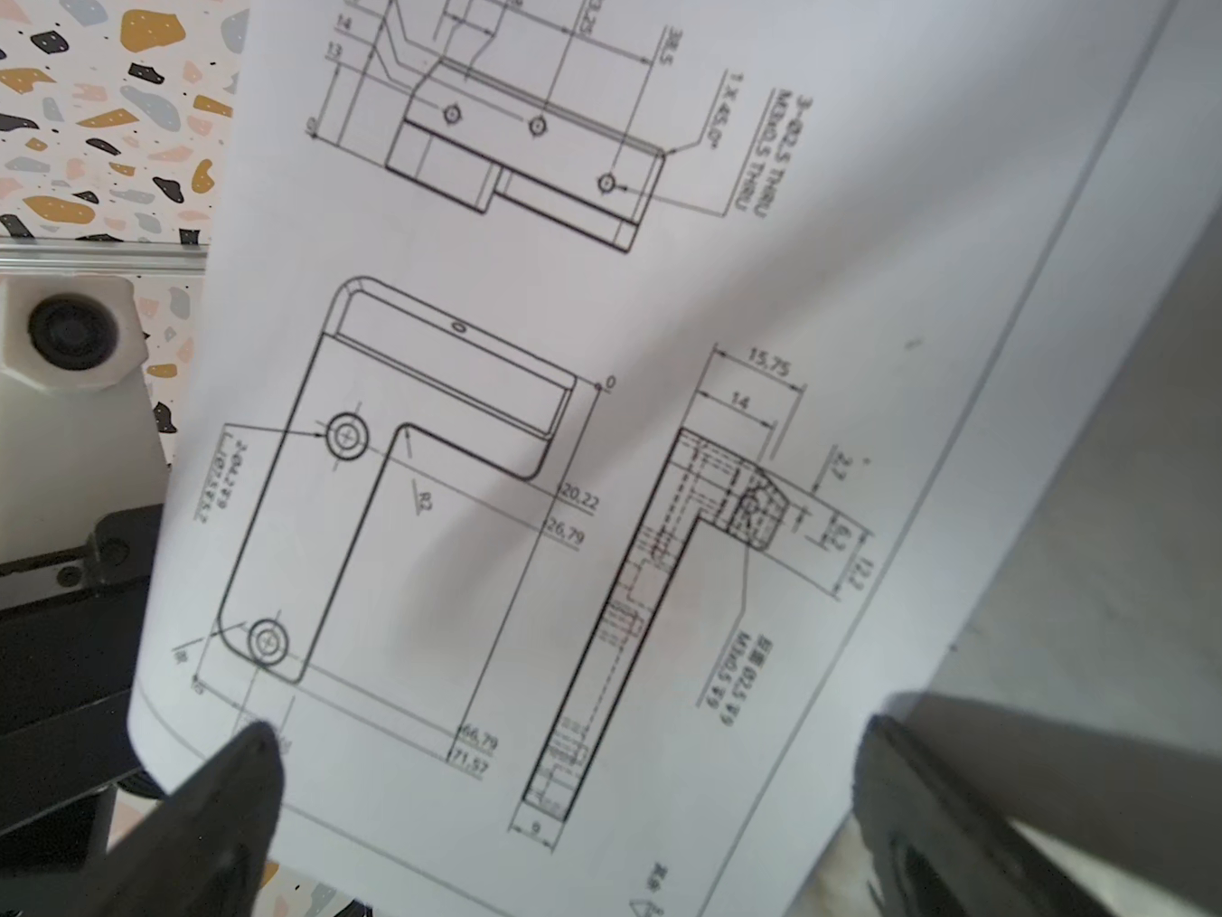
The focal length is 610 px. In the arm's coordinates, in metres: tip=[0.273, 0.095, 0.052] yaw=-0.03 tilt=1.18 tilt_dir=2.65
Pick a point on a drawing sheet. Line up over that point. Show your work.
Drawing sheet: pixel (726, 180)
Spot straight below the gripper: (712, 707)
Offset right in the image ≈ 0.007 m
Offset up in the image ≈ 0.083 m
Image right, in the arm's axes = (cos(yaw), sin(yaw)) = (cos(-0.03), sin(-0.03)) = (1.000, -0.030)
Image up, in the arm's axes = (-sin(yaw), cos(yaw)) = (0.030, 1.000)
Move = offset right × image right + offset up × image up = 0.007 × (1.000, -0.030) + 0.083 × (0.030, 1.000) = (0.009, 0.083) m
Goal = tip + move = (0.273, 0.095) + (0.009, 0.083) = (0.282, 0.178) m
Length of the move = √(0.009² + 0.083²) = 0.083 m
Lined up before moving (within 0.02 m)? 0.083 ≥ 0.02, so no
